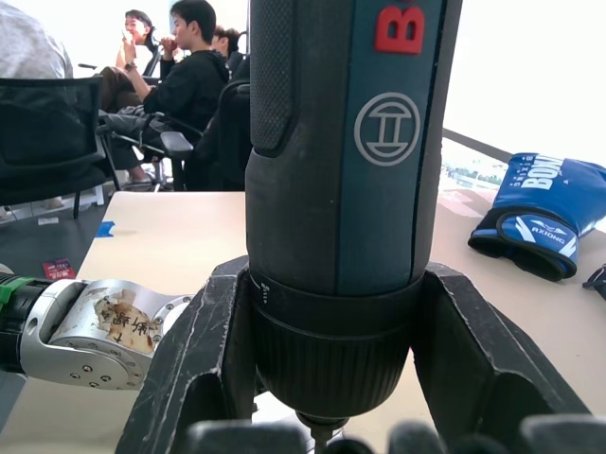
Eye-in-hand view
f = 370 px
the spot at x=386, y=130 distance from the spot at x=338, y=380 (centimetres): 5.0
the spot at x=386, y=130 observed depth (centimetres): 6.1
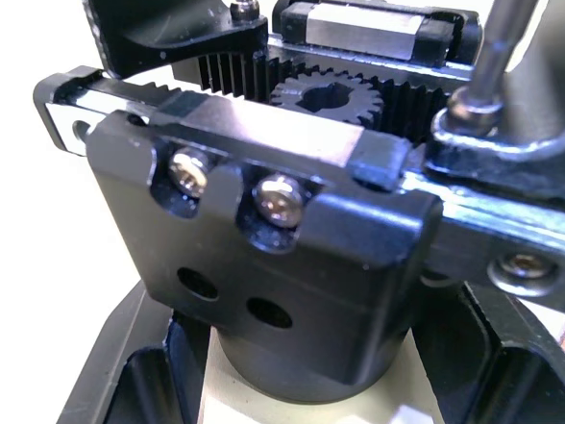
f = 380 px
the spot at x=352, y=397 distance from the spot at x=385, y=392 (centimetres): 0.8
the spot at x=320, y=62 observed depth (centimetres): 6.6
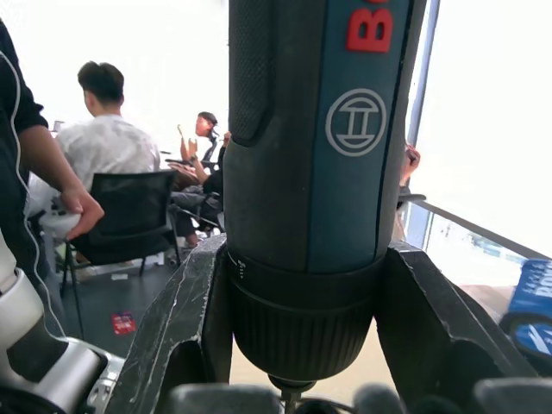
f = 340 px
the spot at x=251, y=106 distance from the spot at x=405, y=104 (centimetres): 2.9
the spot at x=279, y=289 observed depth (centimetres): 7.0
